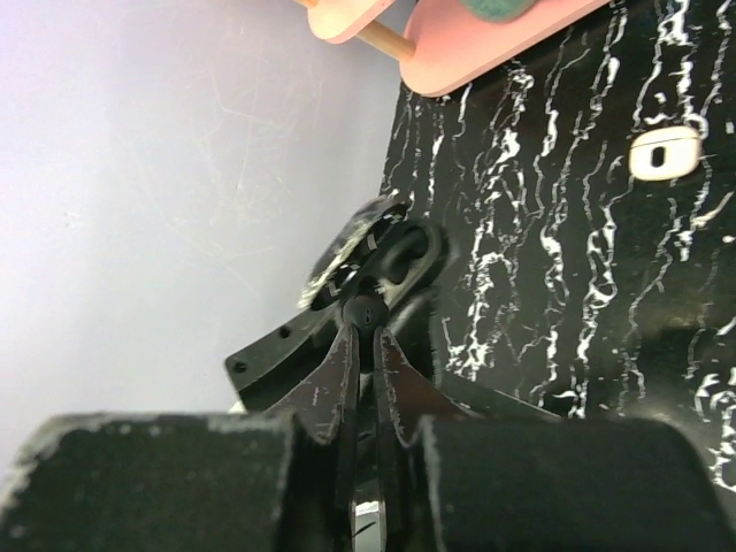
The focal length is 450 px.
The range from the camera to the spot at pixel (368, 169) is 75.6 cm.
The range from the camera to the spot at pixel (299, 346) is 24.2 cm.
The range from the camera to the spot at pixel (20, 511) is 3.0 cm.
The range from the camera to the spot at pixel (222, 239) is 64.2 cm.
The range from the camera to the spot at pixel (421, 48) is 64.9 cm.
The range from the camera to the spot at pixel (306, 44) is 66.3 cm.
